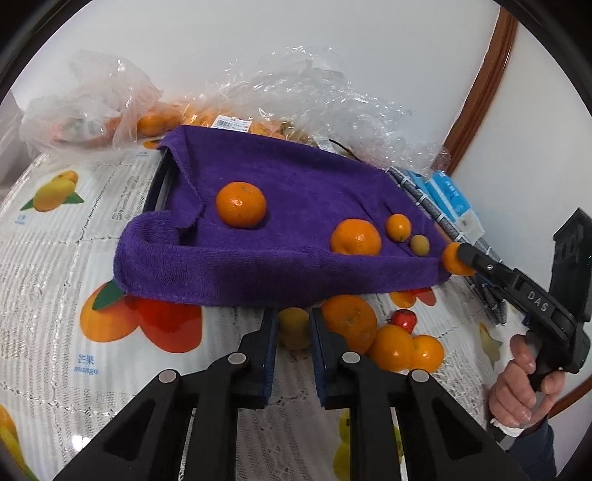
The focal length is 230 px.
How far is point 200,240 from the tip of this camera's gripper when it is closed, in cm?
8.4

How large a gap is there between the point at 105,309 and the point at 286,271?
0.383 feet

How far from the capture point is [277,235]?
0.190m

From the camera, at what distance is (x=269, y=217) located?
0.670ft

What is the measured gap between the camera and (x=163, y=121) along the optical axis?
259mm

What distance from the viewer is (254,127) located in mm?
302

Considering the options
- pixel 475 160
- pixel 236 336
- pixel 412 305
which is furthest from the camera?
pixel 475 160

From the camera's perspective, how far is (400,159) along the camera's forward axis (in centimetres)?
48.3

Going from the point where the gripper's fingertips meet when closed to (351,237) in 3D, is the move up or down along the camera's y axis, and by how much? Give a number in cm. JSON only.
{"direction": "up", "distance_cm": 5.0}

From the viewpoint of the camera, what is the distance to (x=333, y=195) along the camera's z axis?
282 mm

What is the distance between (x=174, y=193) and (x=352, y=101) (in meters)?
0.404

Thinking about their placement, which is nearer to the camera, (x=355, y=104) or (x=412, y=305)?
(x=412, y=305)

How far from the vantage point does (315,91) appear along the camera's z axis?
0.351 metres

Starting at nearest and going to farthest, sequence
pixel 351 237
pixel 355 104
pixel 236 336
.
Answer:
pixel 236 336
pixel 351 237
pixel 355 104

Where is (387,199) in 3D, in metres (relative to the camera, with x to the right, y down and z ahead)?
(0.150, -0.089, 0.326)

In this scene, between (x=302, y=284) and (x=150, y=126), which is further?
(x=150, y=126)

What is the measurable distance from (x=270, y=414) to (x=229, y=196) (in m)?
0.148

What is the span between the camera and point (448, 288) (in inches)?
9.93

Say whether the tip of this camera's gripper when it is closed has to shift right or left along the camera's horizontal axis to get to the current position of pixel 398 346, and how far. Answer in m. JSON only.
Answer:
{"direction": "right", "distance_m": 0.069}

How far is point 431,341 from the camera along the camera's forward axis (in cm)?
14.0

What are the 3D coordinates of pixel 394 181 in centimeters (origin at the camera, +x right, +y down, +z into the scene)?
(17.6, -13.0, 34.7)

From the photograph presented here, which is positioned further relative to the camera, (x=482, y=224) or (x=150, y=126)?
(x=482, y=224)

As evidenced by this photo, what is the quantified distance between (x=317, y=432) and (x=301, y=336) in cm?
5.9

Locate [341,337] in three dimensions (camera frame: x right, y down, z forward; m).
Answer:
(0.022, 0.036, 0.095)

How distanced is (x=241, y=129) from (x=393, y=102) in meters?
0.398

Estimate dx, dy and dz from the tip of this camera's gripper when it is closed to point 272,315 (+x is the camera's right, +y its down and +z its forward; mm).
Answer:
(-9, -5, -18)

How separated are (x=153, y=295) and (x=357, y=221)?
0.158 meters
